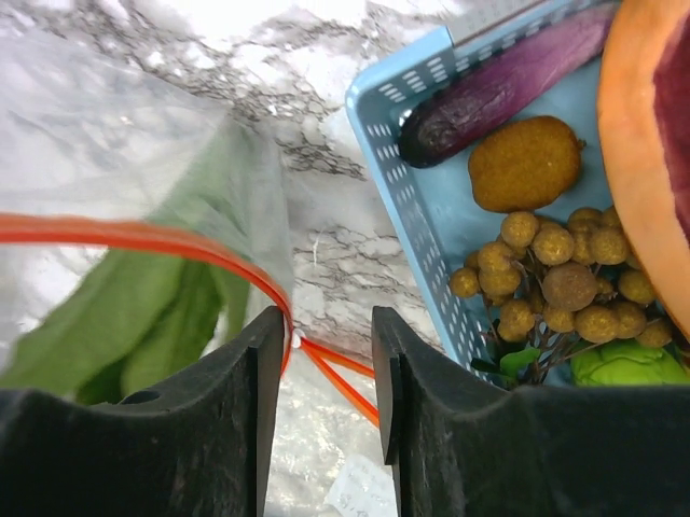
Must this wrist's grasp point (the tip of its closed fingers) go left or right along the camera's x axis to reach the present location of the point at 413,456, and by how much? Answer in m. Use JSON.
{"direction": "right", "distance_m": 0.017}

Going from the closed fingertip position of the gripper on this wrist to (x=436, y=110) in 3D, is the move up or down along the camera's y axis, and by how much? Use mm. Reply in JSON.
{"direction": "up", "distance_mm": 112}

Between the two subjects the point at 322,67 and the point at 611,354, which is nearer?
the point at 611,354

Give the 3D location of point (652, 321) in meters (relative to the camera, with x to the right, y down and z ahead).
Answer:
(0.180, 0.036, 0.247)

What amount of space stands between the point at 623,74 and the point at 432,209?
0.458ft

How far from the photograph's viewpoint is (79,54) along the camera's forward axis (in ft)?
1.201

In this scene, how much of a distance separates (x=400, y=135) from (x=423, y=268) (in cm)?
9.6

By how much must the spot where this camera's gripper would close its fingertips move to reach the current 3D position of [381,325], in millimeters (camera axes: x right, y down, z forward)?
(16, 0, -31)

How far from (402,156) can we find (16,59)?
14.57 inches

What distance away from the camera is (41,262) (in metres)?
0.446

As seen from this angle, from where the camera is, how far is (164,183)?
1.249ft

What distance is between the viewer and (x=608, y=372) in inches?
10.45

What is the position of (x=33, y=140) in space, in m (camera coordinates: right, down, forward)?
(-0.302, -0.116, 0.405)

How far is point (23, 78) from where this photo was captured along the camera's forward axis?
0.388 m

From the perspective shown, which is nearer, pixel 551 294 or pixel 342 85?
pixel 551 294

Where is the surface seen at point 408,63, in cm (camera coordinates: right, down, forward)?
(3.2, -10.4, 22.3)

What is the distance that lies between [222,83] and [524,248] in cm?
26.1

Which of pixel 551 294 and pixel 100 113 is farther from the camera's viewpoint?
pixel 100 113

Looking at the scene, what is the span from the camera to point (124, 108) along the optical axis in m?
0.369

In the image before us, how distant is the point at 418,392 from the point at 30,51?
474 millimetres

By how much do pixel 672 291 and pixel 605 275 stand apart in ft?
0.155

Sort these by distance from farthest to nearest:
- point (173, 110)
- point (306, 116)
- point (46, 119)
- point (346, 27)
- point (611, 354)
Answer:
1. point (46, 119)
2. point (173, 110)
3. point (306, 116)
4. point (346, 27)
5. point (611, 354)

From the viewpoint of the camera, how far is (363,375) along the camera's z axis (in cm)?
37.7

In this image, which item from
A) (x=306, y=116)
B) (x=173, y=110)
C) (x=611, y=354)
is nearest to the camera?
(x=611, y=354)

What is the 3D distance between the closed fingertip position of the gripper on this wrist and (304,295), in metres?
0.227

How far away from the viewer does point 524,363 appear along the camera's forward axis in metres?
0.281

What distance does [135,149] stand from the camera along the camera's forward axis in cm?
37.8
